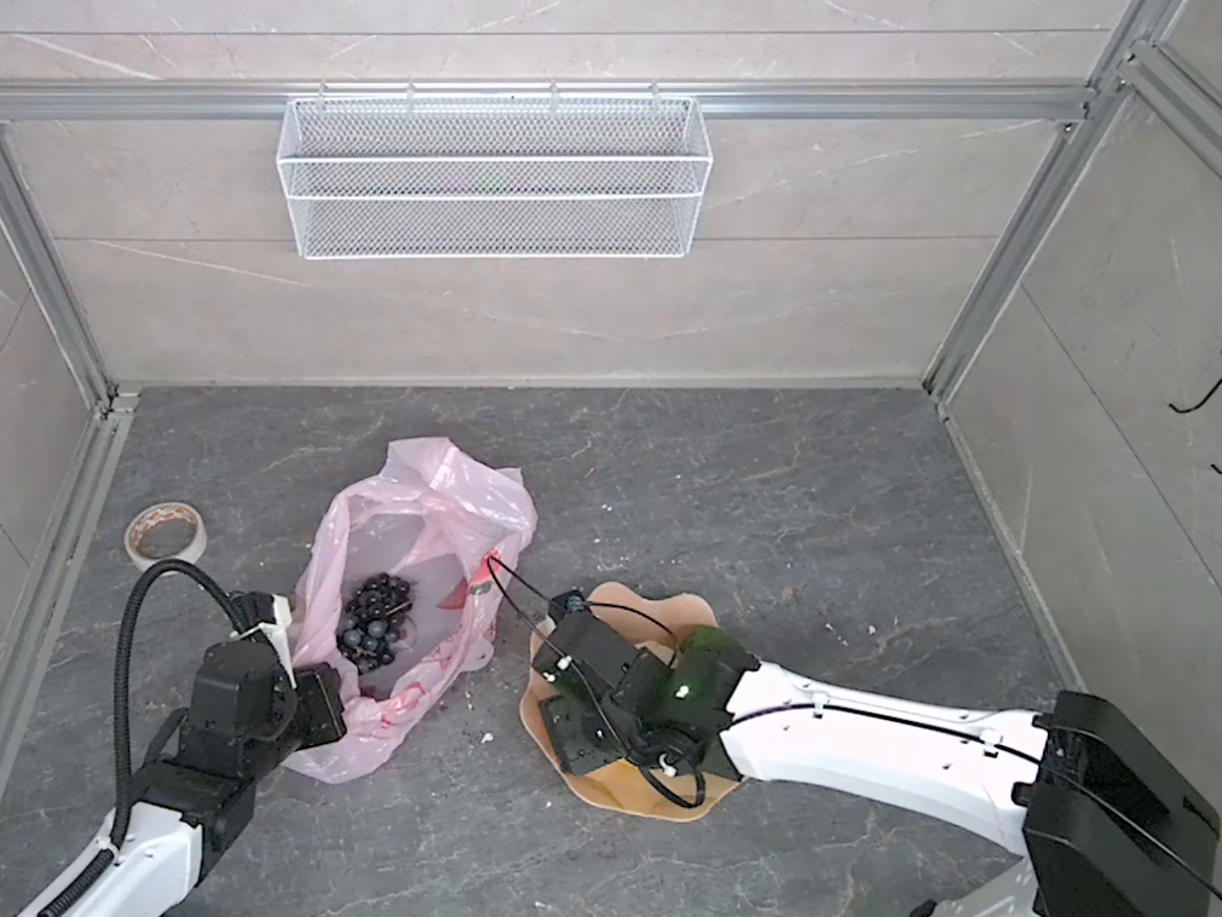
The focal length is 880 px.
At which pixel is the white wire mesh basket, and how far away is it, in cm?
(362, 188), 95.6 cm
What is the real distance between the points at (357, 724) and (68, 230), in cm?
70.2
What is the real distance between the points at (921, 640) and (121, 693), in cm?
83.5
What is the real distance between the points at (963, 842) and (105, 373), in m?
1.174
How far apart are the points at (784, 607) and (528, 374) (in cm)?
47.2
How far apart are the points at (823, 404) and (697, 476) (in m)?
0.230
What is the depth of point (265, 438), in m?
1.175
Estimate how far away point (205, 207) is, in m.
1.042
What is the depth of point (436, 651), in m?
0.896
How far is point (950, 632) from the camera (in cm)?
99.6
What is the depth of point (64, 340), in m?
1.168
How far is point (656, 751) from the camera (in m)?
0.605
